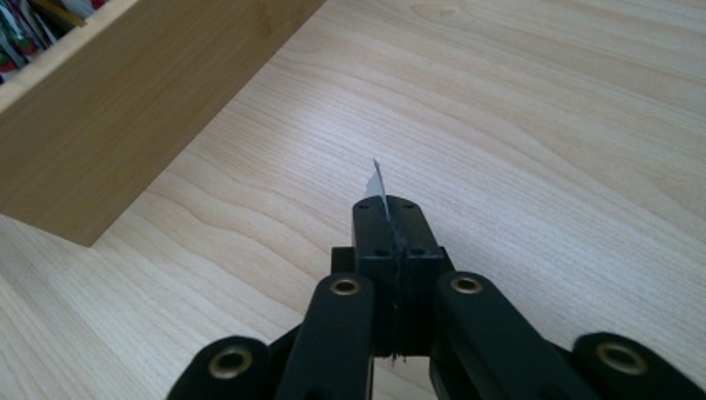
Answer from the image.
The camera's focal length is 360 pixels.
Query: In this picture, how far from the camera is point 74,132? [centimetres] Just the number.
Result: 15.7
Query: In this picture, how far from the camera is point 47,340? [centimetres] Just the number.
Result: 17.1
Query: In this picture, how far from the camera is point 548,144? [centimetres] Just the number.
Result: 18.0
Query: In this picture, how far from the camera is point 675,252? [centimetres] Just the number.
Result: 15.1
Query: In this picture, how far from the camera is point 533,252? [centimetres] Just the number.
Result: 15.8
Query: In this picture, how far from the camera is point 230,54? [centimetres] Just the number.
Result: 20.5
